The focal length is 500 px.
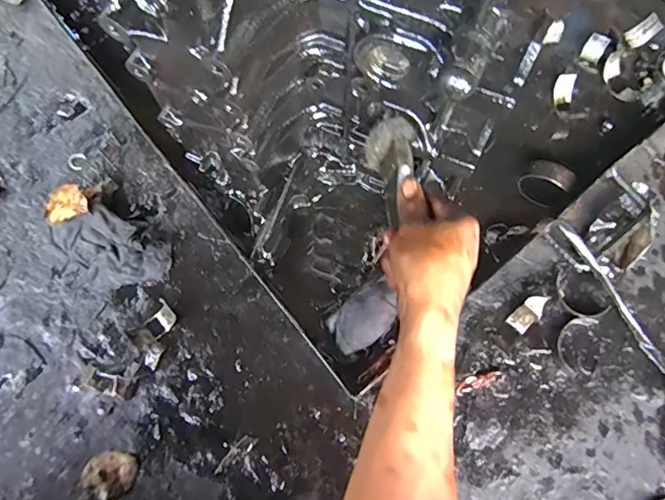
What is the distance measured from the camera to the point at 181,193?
65.4 centimetres

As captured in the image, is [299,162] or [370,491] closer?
[370,491]

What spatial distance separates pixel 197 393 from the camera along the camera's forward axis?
0.580 metres

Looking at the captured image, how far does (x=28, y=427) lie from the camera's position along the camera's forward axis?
0.567m

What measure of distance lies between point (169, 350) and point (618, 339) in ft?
1.790

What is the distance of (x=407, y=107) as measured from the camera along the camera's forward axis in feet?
1.476

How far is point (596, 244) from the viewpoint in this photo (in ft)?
2.055

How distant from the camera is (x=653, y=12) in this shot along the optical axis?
2.388 ft

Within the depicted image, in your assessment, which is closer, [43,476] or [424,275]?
[424,275]

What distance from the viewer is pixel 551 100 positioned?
69.4 centimetres

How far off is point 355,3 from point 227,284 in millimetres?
369

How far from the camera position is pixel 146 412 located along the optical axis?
57.5cm

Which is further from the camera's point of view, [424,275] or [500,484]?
[500,484]

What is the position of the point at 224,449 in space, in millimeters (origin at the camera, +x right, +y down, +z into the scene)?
(-122, 225, 565)

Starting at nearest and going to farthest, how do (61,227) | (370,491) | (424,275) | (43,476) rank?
(370,491)
(424,275)
(43,476)
(61,227)

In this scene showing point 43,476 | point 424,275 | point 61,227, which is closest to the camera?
point 424,275

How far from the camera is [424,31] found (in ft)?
1.175

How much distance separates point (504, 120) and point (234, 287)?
42.1 centimetres

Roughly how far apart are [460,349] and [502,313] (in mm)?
72

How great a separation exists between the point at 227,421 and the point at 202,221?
247 mm

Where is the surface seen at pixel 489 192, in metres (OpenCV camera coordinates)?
(0.207, -0.075, 0.659)

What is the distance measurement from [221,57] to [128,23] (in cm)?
7.6

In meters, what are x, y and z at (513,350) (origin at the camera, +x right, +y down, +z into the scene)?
(0.218, 0.121, 0.602)
